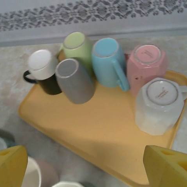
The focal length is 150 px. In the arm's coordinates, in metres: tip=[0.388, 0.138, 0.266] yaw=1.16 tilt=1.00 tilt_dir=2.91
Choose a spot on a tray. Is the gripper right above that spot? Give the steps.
Tray: pixel (96, 129)
Going straight down, the gripper lands at: (119, 173)
Error right in the picture ≈ -0.042 m
Error up in the picture ≈ 0.095 m
Picture right, in the arm's axes = (cos(yaw), sin(yaw)) = (cos(1.16), sin(1.16)) = (0.399, 0.917)
Picture up, in the arm's axes = (-sin(yaw), cos(yaw)) = (-0.917, 0.399)
Move = error right · picture right + error up · picture up = -0.042 · (0.399, 0.917) + 0.095 · (-0.917, 0.399) = (-0.104, -0.001) m
New position = tip + move = (0.388, 0.138) + (-0.104, -0.001) = (0.284, 0.137) m
Distance to move = √((-0.104)² + (-0.001)²) = 0.104 m
Lined up (within 0.02 m)? 0.104 ≥ 0.02, so no
